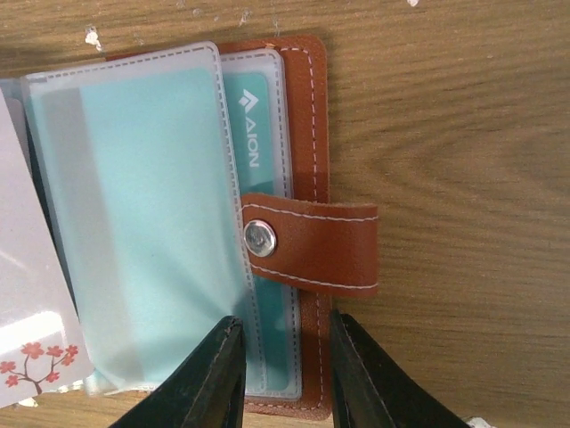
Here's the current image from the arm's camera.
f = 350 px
### how far away is point <60, 157> from the camera in this shot
Answer in meters. Round it. Answer in a sentence.
The image puts point <60, 157> at a depth of 0.09 m.

### How far is point <40, 57> from where the picture was taken? Answer in meters. Round it. Answer in a sentence.
Measured from the camera, point <40, 57> is 0.10 m away.

### Along the viewing direction, how far away is point <264, 298>? Answer in meters. Round it. Answer in a sentence.
The depth of point <264, 298> is 0.09 m.

### How far is point <40, 57> from point <552, 111>? Answer in meters. Round it. Answer in a sentence.
A straight line from point <40, 57> to point <552, 111> would be 0.14 m long.

### Checking: how far is point <329, 402> from my camera right now? Answer in meters. Round it. Answer in a sentence.
The distance between the lens and point <329, 402> is 0.10 m.

### Could you check if point <552, 111> is closer to the camera than 0.04 m? (yes/no)
No

### Give the depth of point <312, 196> relative to the camera. Answer in meters. Round it. Answer in a sentence.
Point <312, 196> appears at a camera distance of 0.09 m.

### Need depth of point <11, 293> from the camera. Answer in meters. Round it. Answer in a sentence.
Looking through the camera, point <11, 293> is about 0.10 m away.

